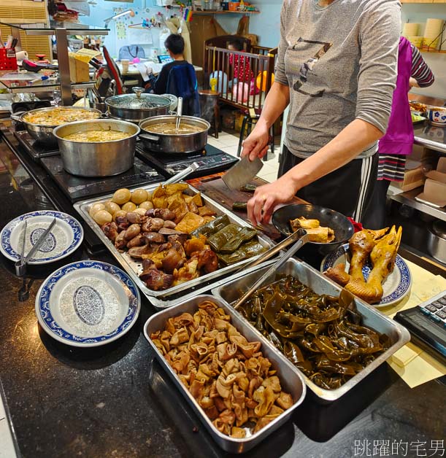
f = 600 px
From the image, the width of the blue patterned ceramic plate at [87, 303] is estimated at 0.2 m.
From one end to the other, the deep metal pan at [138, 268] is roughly 0.4 m.
